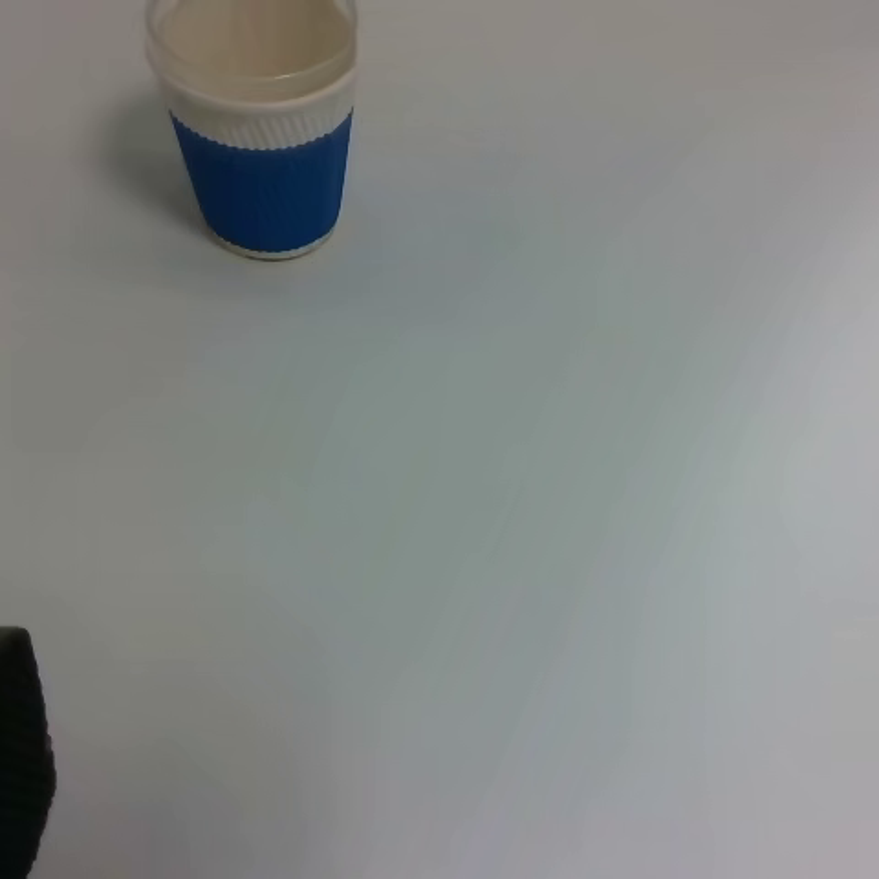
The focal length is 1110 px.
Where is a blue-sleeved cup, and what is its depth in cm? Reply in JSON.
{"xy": [255, 130], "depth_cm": 32.2}
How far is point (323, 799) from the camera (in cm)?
26.9
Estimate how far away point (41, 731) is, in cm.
11.7
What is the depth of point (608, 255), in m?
0.395
